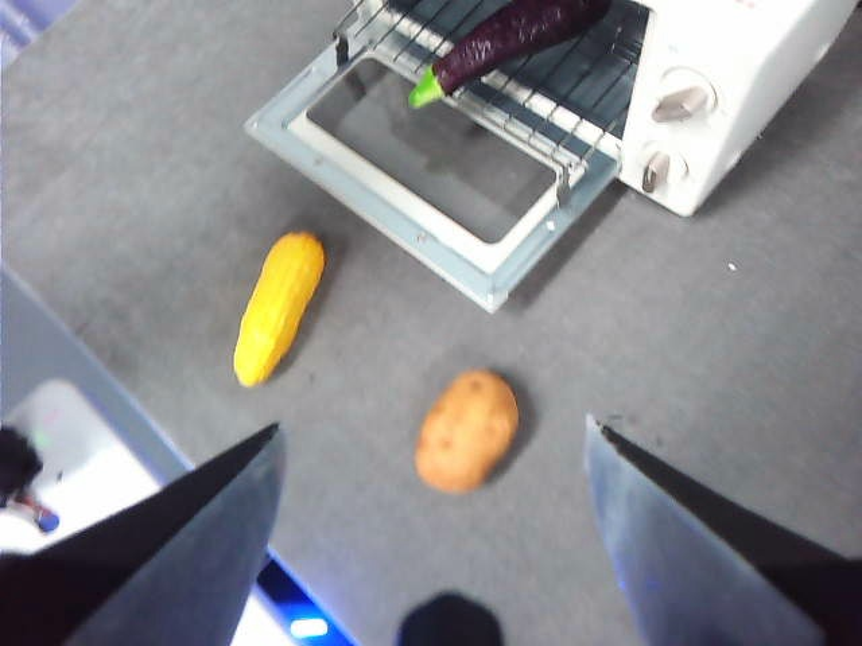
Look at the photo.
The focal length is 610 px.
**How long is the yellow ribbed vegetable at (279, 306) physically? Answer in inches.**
Approximately 5.3 inches.

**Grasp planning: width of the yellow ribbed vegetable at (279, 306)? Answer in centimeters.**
I'd say 4.5 centimeters.

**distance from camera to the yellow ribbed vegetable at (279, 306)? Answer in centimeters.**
Its depth is about 49.0 centimeters.

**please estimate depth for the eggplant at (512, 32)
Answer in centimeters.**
I'd estimate 44.8 centimeters.

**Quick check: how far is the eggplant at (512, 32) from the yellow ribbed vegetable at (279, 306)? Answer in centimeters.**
It comes to 27.4 centimeters.

